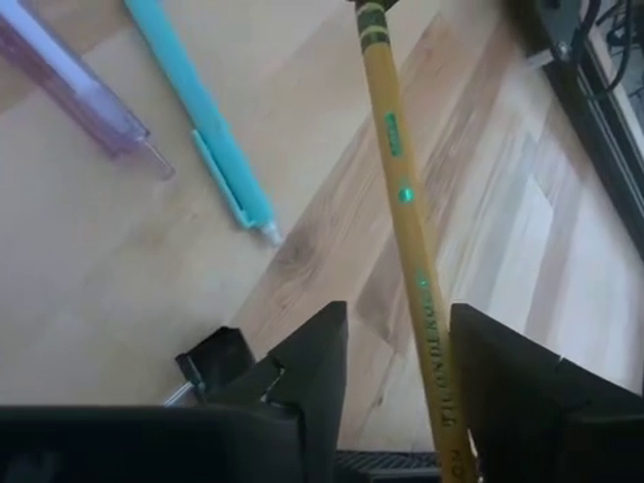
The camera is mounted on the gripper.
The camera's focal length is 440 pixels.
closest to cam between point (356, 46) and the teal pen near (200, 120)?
The teal pen near (200, 120).

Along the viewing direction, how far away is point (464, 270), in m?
The depth is 0.242 metres.

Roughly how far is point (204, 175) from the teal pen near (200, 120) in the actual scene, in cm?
It's about 1.9 centimetres.

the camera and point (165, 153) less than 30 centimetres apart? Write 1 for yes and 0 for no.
1

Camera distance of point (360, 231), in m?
I'd say 0.197 metres.

